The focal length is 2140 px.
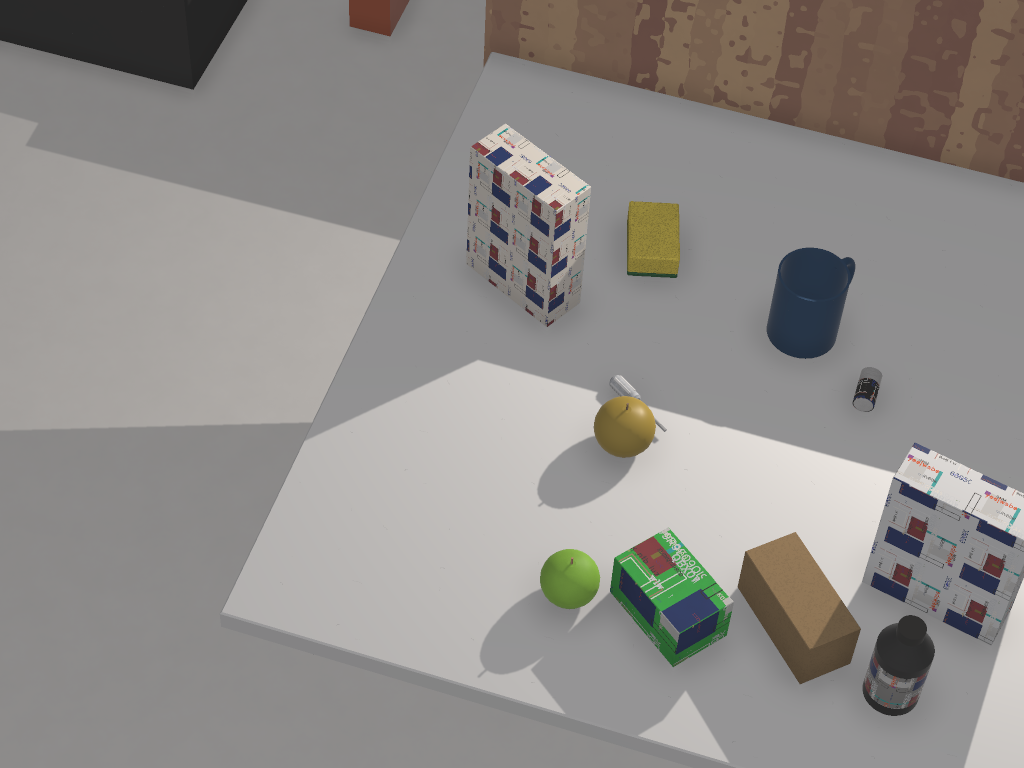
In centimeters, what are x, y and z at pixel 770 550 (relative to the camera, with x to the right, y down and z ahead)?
(28.2, 18.2, 233.6)

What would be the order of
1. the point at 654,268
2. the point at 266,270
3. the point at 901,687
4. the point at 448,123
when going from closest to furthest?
the point at 901,687 → the point at 654,268 → the point at 266,270 → the point at 448,123

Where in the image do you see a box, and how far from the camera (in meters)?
[671,596], 2.298 meters

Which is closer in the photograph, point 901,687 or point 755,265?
point 901,687

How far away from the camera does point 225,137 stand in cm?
399.0

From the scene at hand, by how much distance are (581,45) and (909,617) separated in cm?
100.1

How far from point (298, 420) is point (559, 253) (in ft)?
3.775

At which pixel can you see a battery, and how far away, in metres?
(867, 389), 2.544 metres

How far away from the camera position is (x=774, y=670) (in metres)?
2.325

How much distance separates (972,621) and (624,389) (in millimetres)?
490

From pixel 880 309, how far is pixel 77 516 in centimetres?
142.7

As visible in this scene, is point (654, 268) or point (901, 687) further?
point (654, 268)

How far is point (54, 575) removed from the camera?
11.047 feet

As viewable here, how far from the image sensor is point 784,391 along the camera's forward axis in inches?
101.20

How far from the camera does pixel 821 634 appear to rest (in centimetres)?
227.1

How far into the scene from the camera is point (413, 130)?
4.021 meters

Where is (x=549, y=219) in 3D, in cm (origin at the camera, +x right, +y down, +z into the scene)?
(4.3, -19.0, 247.9)

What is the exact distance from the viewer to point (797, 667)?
2305 millimetres

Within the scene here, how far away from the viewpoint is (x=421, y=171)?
3954 millimetres
